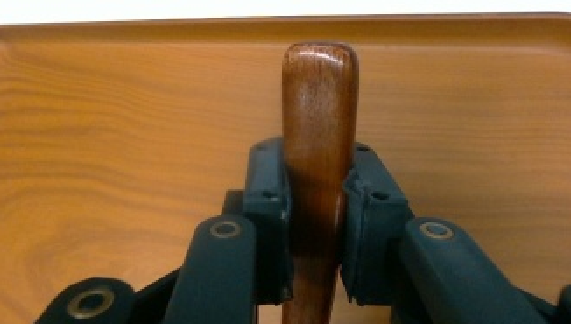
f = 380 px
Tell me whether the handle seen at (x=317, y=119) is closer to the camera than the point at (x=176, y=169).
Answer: yep
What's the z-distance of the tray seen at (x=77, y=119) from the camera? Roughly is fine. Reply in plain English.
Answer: Relative to the camera, the tray seen at (x=77, y=119) sits at a depth of 21 cm.
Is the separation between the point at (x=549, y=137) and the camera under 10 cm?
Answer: nope
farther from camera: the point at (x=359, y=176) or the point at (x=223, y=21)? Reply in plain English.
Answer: Comparing how far the point at (x=359, y=176) and the point at (x=223, y=21) are from the camera, the farther is the point at (x=223, y=21).
